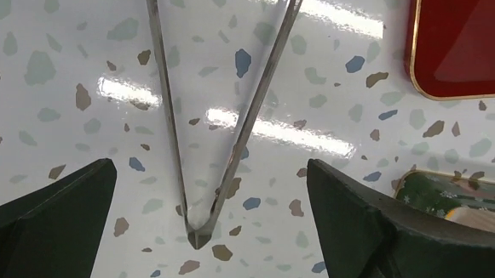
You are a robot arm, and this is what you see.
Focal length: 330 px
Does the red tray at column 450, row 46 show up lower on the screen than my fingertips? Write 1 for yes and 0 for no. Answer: 0
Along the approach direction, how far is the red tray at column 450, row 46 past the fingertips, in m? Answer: about 0.122 m
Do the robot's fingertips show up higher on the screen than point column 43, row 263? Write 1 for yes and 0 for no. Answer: 1
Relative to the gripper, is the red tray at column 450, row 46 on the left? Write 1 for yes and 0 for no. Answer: 0
